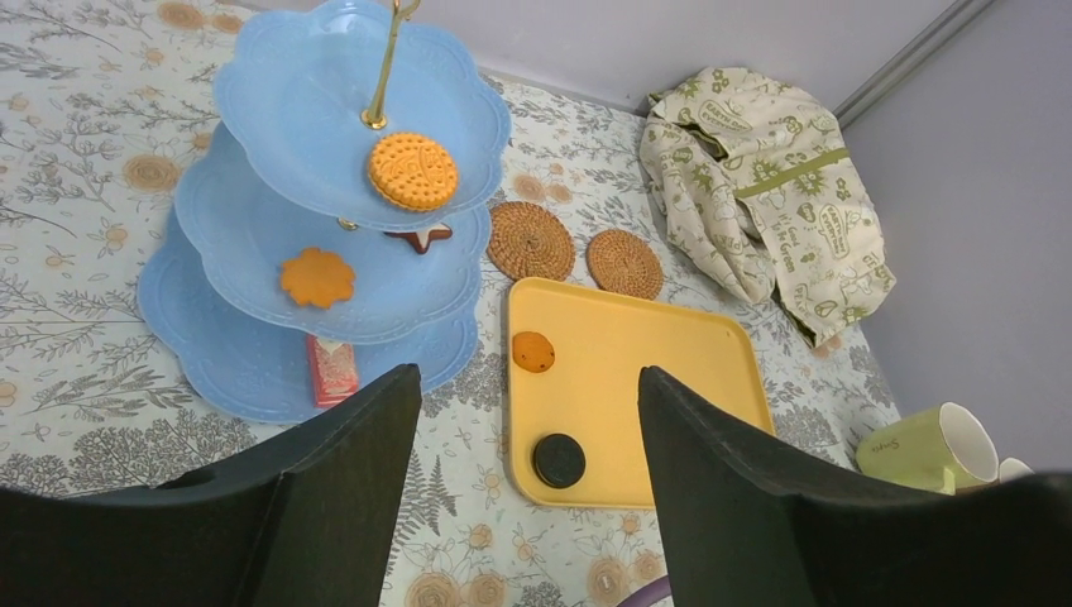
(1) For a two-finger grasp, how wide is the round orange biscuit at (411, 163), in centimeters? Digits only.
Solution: 4.7
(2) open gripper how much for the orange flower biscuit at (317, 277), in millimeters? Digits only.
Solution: 41
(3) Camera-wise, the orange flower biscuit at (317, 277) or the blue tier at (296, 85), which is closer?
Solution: blue tier
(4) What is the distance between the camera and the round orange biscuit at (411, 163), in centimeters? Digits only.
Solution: 29.0
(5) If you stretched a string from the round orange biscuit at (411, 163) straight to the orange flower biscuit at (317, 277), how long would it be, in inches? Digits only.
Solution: 4.1
